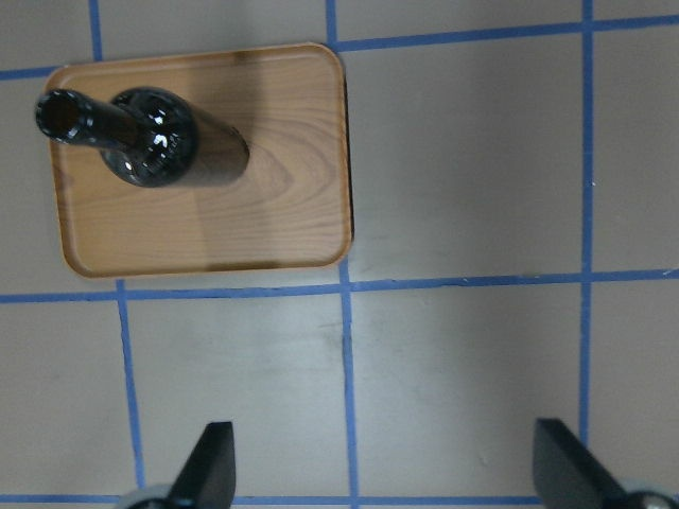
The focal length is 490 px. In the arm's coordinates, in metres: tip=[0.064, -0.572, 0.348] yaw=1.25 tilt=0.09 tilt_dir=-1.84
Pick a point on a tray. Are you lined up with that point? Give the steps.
Tray: at (279, 216)
Where the gripper would land: (385, 274)
Error right in the image ≈ -0.108 m
Error up in the image ≈ 0.060 m
Image right, in the arm's axes = (cos(yaw), sin(yaw)) = (cos(1.25), sin(1.25)) = (0.315, 0.949)
Image up, in the arm's axes = (-sin(yaw), cos(yaw)) = (-0.949, 0.315)
Move = error right × image right + error up × image up = -0.108 × (0.315, 0.949) + 0.060 × (-0.949, 0.315) = (-0.091, -0.084) m
Goal = tip + move = (0.064, -0.572) + (-0.091, -0.084) = (-0.027, -0.656) m
Length of the move = √((-0.091)² + (-0.084)²) = 0.124 m
Lined up (within 0.02 m)? 0.124 ≥ 0.02, so no
